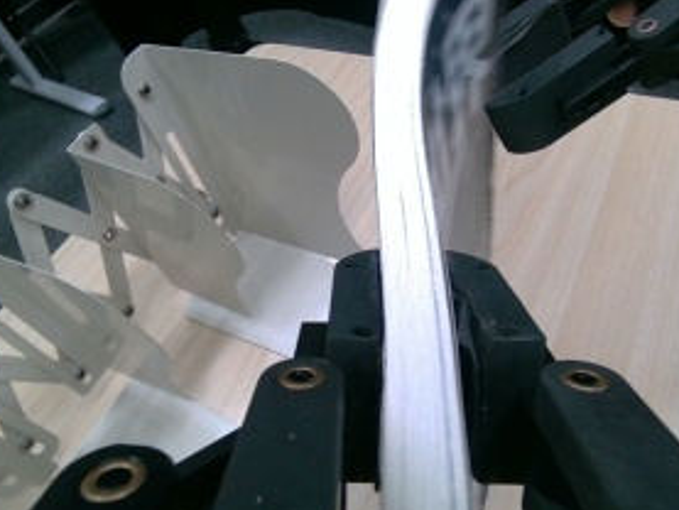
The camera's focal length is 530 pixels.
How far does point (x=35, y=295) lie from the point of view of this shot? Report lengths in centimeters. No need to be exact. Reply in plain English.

Point (x=35, y=295) appears at a camera distance of 29 cm.

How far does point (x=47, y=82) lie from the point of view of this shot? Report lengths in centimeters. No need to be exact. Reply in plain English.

Point (x=47, y=82) appears at a camera distance of 194 cm.

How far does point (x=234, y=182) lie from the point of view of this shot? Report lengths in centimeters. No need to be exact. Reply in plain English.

Point (x=234, y=182) appears at a camera distance of 39 cm.

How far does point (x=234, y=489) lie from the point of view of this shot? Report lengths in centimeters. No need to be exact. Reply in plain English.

Point (x=234, y=489) appears at a camera distance of 5 cm.

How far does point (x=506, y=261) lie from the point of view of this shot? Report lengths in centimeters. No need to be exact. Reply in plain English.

Point (x=506, y=261) appears at a camera distance of 38 cm.

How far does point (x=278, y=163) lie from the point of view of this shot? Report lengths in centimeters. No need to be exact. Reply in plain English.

Point (x=278, y=163) appears at a camera distance of 34 cm.

